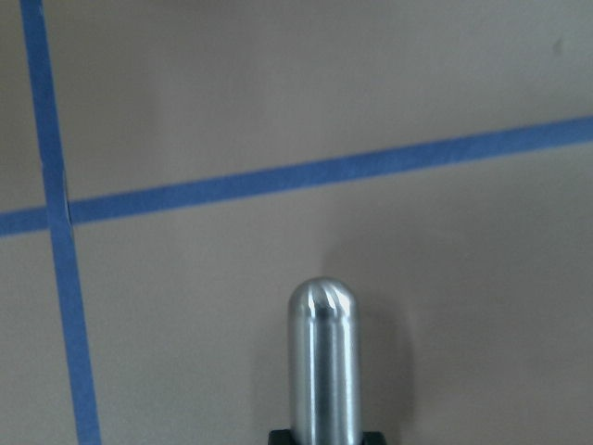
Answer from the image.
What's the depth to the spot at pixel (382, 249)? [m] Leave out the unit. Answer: 0.17
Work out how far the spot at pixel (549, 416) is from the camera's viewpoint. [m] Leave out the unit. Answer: 0.16
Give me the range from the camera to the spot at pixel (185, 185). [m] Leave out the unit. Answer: 0.17
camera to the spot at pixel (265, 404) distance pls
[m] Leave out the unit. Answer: 0.17
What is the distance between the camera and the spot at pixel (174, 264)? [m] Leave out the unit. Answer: 0.17
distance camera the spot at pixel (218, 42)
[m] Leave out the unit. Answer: 0.17
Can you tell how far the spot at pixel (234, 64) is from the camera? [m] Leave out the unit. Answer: 0.17
